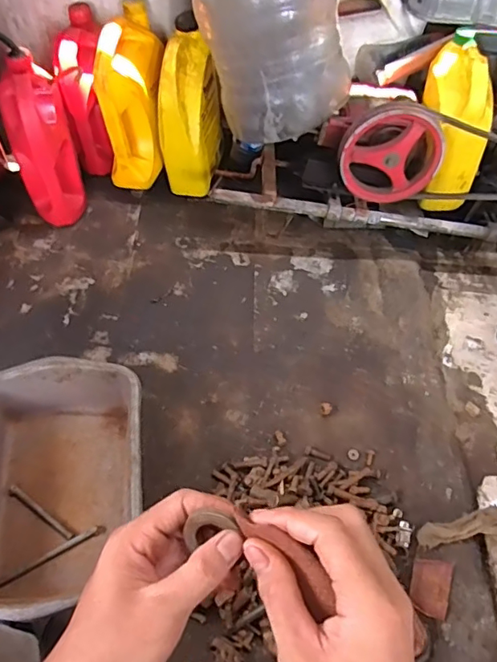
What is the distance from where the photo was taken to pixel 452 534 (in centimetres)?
77.3

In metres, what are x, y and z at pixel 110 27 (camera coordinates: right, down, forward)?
(-0.253, -0.555, 0.930)

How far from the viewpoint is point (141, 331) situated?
97.9 cm

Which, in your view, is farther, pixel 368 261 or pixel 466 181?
pixel 368 261

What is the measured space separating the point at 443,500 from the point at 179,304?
59.8 centimetres

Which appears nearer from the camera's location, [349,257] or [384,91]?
[384,91]

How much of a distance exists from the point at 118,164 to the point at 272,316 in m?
0.47

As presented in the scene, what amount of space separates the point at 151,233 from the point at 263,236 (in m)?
0.25

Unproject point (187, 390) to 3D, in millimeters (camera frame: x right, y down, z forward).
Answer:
(-111, 108, 915)

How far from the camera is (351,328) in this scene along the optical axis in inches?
39.74

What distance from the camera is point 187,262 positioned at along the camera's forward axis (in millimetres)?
1085

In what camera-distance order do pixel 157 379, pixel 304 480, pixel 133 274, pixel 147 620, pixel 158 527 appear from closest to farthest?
pixel 147 620 < pixel 158 527 < pixel 304 480 < pixel 157 379 < pixel 133 274

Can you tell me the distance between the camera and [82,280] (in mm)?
1037

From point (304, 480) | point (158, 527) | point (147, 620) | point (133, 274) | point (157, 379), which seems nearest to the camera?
point (147, 620)

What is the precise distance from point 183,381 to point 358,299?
40.3 cm

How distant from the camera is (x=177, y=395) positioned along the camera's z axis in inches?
35.73

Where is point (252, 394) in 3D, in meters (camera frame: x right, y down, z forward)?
(0.007, 0.116, 0.922)

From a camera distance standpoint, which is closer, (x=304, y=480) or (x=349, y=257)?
(x=304, y=480)

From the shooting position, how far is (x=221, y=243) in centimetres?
111.6

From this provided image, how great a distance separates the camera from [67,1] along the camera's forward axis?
3.394 ft

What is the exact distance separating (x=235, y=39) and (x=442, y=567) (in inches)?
35.63

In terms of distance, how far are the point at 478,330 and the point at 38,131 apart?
0.94 m

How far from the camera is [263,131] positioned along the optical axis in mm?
938
